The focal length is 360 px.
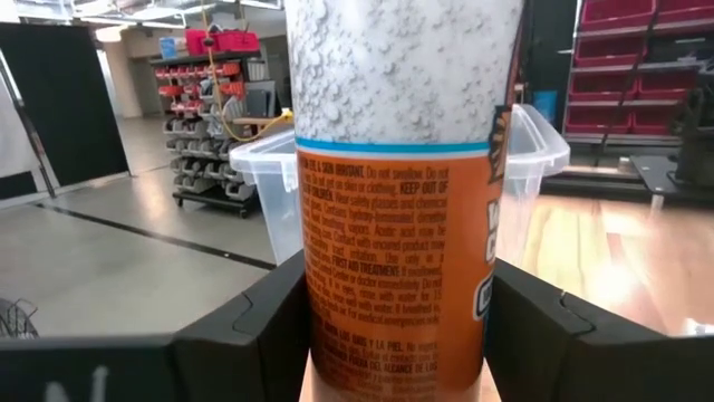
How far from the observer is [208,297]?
1.838 meters

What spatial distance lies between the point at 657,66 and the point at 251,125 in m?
3.745

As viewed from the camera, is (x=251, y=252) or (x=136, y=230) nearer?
(x=251, y=252)

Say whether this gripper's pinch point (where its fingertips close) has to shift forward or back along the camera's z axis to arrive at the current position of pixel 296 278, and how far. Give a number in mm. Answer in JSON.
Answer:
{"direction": "back", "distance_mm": 27}

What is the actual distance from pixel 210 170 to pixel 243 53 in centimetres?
95.3

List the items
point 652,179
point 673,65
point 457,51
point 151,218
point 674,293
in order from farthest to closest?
point 673,65, point 151,218, point 652,179, point 674,293, point 457,51

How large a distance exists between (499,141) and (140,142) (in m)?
5.473

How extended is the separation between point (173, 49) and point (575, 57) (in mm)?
3675

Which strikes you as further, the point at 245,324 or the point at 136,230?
the point at 136,230

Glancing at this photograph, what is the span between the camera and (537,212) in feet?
1.567

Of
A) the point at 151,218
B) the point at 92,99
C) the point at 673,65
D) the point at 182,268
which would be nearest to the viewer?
the point at 182,268

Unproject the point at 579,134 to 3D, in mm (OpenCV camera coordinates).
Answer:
(2297, -729, 3746)

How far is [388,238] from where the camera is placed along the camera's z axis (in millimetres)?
68

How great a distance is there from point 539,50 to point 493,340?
4.312 meters

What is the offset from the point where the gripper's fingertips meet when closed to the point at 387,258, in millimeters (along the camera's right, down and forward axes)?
(-5, -9, -41)

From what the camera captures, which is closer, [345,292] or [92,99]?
[345,292]

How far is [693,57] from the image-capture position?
327.3cm

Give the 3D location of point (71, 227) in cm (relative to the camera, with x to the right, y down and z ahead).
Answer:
(-236.5, 18.8, 293.7)

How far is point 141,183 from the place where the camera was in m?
4.045

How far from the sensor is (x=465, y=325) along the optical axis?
7.6 centimetres

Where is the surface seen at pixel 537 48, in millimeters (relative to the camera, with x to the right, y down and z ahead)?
(1814, -1591, 3663)

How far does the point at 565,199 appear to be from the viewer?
0.514 m

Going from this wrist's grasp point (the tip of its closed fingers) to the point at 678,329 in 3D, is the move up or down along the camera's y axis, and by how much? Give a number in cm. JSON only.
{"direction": "down", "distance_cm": 7.2}

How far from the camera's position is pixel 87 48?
3.688 m

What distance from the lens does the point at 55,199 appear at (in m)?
3.704

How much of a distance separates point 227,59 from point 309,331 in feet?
9.313

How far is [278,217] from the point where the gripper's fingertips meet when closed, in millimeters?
122
